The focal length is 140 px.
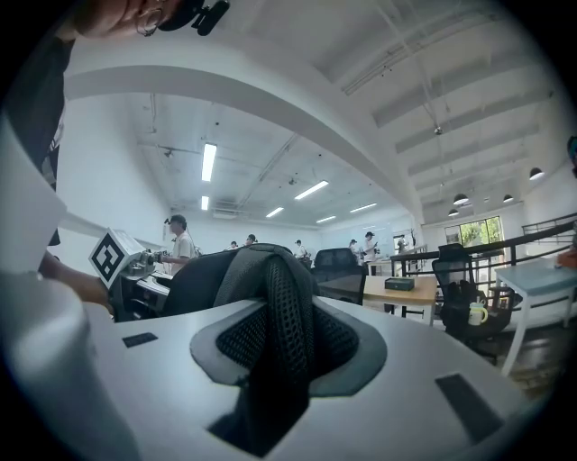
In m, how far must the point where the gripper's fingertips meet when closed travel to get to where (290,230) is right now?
6.76

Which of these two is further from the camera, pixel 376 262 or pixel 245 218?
pixel 245 218

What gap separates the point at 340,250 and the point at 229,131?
9.224 ft

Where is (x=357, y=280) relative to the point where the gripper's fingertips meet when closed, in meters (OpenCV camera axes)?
(0.602, 0.393, 0.981)

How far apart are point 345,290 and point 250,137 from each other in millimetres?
3046

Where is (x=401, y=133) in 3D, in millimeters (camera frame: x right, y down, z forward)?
(2736, -2361, 2348)

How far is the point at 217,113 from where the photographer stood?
67.84 inches

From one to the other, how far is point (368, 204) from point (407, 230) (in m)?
2.10

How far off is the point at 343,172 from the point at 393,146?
1762 mm

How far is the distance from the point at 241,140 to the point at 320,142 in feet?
6.87

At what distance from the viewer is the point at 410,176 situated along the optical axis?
3.73 meters

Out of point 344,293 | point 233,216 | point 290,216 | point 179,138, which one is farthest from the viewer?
point 290,216

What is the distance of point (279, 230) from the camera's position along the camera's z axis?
666.0 centimetres

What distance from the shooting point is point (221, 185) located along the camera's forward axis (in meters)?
4.07

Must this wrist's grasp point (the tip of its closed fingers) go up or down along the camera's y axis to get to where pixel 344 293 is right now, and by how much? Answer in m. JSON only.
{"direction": "down", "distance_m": 0.513}

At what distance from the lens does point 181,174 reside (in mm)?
3008

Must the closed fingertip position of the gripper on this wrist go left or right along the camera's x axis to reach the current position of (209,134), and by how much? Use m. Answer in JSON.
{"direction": "left", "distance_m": 1.559}

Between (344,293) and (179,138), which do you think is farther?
(179,138)

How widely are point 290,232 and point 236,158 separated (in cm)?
450.4

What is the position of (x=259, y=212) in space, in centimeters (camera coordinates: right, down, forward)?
(-139.4, -81.6, 608.9)

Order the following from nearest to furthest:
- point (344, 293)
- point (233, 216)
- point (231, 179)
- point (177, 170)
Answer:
point (344, 293), point (177, 170), point (231, 179), point (233, 216)

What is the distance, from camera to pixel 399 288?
941 mm

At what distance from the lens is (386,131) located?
2.39m

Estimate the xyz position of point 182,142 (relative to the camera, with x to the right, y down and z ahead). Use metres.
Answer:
(-2.195, -1.790, 2.075)

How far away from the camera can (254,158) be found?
3.09m

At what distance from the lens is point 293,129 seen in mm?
1001
